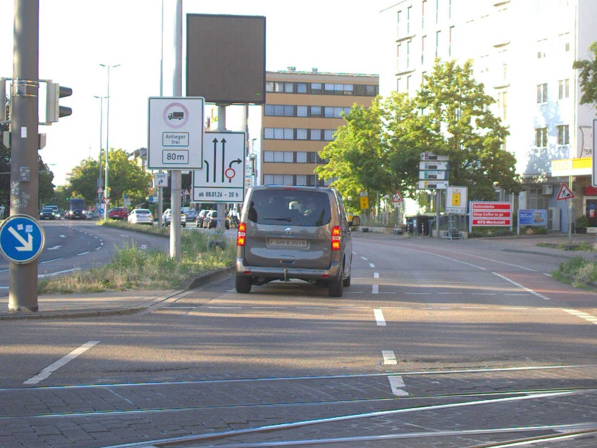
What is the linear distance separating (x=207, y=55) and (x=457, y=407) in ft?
99.1

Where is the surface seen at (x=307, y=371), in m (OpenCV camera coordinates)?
(0.09, 1.44, 12.89)

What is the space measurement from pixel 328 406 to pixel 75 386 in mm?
2411

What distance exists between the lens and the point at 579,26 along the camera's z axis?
78.9 m

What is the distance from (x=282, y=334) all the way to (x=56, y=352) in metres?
3.20

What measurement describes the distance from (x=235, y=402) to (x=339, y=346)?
4.39 metres

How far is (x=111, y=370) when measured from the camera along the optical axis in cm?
1258

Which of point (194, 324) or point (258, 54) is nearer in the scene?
point (194, 324)

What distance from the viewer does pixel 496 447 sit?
348 inches

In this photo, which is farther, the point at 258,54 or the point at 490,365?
the point at 258,54

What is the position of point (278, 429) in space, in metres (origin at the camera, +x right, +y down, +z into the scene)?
(-0.14, 1.47, 9.46)

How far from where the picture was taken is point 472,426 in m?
9.67

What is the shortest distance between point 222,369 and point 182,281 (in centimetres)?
1134

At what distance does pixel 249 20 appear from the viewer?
132 ft

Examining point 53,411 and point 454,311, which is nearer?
point 53,411

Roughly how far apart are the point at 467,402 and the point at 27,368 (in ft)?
14.4

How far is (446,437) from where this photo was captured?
929 cm

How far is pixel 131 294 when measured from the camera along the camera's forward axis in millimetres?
22455

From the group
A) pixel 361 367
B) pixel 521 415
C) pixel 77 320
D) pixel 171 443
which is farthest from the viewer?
pixel 77 320

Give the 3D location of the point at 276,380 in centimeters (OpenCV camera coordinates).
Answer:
(-21, 147, 1238)

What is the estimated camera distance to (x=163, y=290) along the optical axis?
22.9m

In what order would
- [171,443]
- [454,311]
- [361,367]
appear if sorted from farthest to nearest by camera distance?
[454,311] → [361,367] → [171,443]

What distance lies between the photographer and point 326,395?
449 inches
